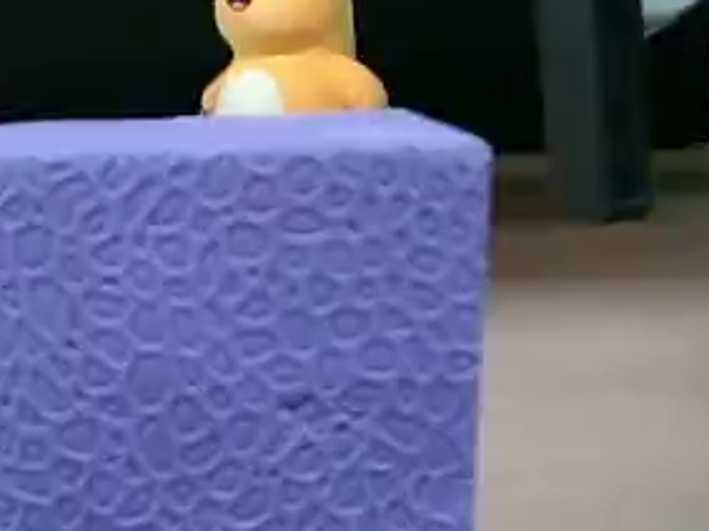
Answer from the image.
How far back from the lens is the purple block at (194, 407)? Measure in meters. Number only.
0.097

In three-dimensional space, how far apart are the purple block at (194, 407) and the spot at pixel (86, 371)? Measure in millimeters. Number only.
11

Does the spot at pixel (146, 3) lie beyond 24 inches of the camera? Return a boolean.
true

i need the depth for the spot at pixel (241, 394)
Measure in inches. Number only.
3.8

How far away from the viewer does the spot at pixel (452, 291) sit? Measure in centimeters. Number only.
9.7

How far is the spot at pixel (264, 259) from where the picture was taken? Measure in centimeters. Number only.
9.4

